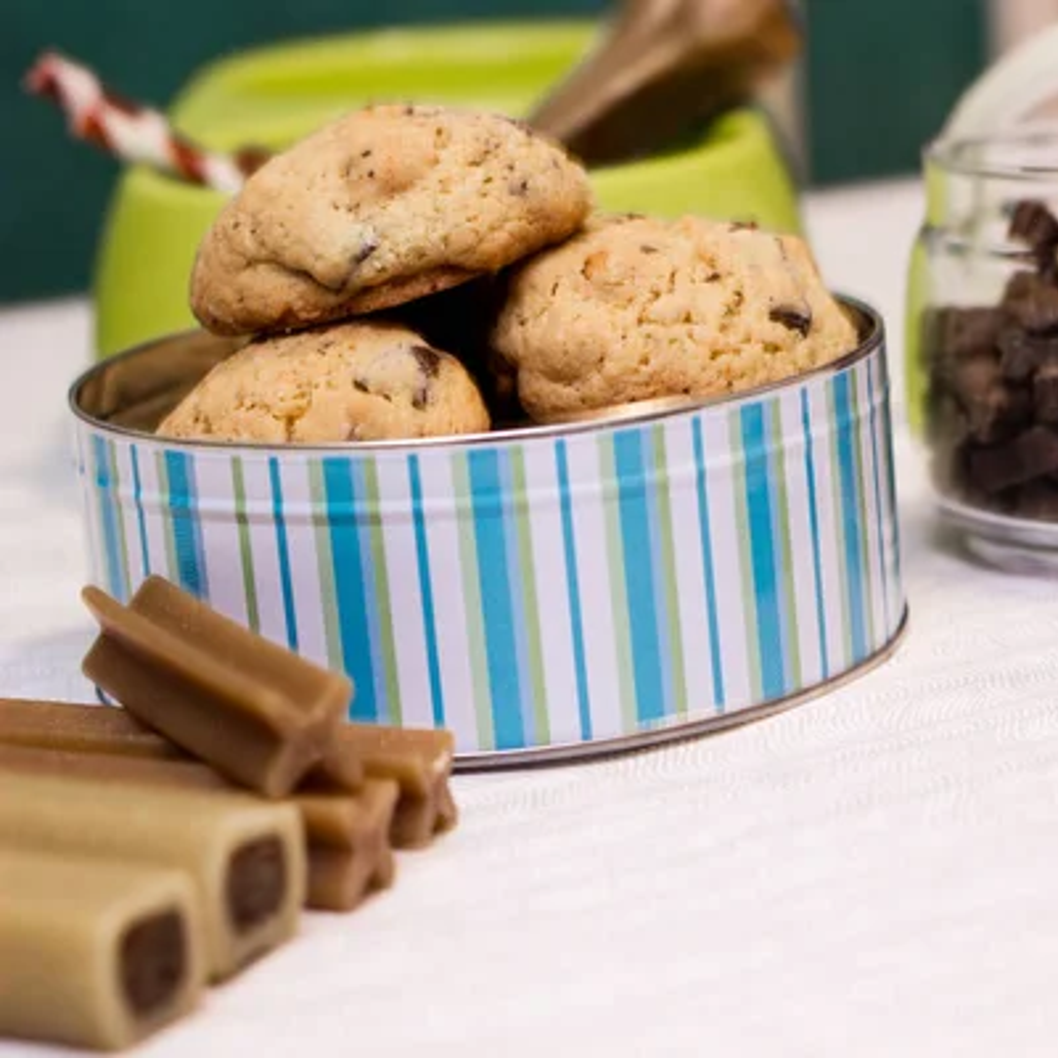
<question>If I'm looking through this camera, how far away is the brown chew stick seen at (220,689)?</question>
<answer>49.0 cm</answer>
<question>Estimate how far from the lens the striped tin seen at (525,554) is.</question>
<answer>53.0 cm</answer>
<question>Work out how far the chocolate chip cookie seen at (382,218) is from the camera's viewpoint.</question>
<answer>53.2 cm</answer>
